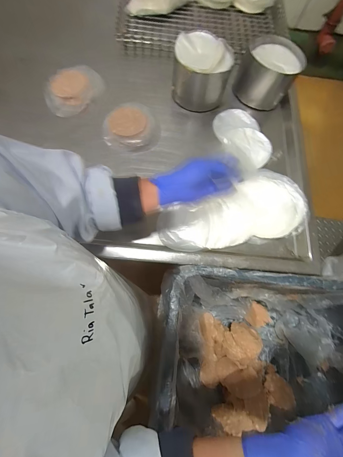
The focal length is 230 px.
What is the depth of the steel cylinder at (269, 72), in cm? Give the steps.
Opposite edges: (288, 39), (242, 103)
True span ≈ 21.5 cm
Span in the image = √((288 − 242)² + (103 − 39)²) = 79 px
Distance = focal length × true span / span in the image = 230 × 21.5 / 79 = 62.6 cm
